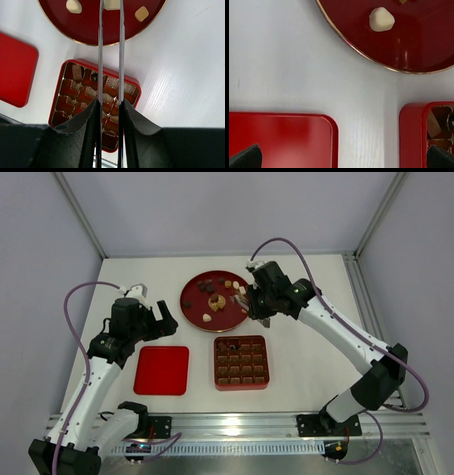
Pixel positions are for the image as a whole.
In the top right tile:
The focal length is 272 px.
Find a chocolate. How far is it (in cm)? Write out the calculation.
Position in the image: (381, 18)
Edge pixels: (369, 19), (394, 19)
Span in the image = 394 - 369 = 25 px
True span ≈ 3.2 cm
Distance from the camera = focal length * true span / span in the image = 272 * 3.2 / 25 = 34.8 cm
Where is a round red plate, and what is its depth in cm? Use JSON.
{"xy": [439, 34], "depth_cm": 39.2}
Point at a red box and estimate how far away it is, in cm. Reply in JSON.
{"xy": [413, 158], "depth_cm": 34.9}
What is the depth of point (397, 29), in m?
0.369
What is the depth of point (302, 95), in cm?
32.9
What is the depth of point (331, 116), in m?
0.343
